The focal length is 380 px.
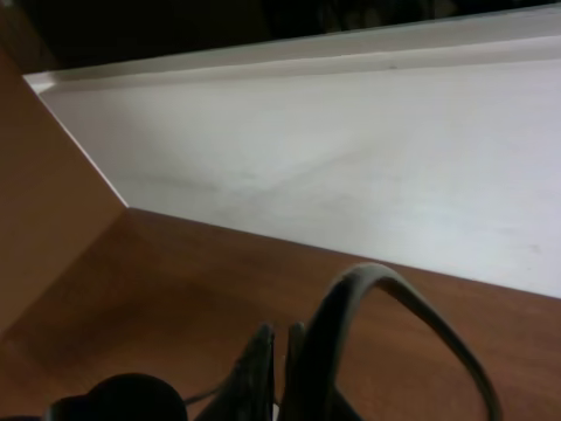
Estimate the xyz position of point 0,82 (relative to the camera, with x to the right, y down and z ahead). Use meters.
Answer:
(-0.591, -0.270, 0.796)

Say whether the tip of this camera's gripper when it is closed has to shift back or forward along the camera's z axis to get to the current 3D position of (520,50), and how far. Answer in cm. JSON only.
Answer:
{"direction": "forward", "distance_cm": 26.1}

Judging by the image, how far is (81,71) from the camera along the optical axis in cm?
77.9

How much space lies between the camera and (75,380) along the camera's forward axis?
2.284 feet

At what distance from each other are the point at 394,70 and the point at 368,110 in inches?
2.50

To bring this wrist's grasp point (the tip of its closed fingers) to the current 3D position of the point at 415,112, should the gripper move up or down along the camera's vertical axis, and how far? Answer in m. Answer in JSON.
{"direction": "up", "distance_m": 0.150}

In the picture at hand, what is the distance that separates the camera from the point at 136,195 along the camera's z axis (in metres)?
1.008

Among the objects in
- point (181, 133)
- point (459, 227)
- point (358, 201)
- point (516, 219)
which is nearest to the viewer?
point (516, 219)

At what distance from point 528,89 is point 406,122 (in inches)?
5.14

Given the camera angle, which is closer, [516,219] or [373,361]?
[516,219]

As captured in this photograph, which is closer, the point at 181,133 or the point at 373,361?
the point at 373,361

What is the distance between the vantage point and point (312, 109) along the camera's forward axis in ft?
1.694

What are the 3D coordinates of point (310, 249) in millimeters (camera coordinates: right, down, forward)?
(60, 78, 758)

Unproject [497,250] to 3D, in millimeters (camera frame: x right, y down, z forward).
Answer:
(310, 58, 538)

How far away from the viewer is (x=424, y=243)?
0.600m

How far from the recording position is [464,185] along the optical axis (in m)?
0.486

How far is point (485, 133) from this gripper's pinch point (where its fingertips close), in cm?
41.9

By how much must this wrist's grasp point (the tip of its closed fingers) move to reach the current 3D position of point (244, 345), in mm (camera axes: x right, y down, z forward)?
(-61, 195, 551)

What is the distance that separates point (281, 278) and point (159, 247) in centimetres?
34.5

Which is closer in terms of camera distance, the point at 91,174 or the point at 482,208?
the point at 482,208

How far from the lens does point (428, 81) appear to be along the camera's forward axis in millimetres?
412

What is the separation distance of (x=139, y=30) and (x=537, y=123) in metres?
0.671

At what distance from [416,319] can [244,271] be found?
0.339m

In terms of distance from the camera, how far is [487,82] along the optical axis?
384 mm

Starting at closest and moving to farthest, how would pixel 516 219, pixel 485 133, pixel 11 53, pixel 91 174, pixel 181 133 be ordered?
1. pixel 485 133
2. pixel 516 219
3. pixel 181 133
4. pixel 11 53
5. pixel 91 174

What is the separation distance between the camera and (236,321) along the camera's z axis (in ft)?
2.254

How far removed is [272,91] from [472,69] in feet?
0.831
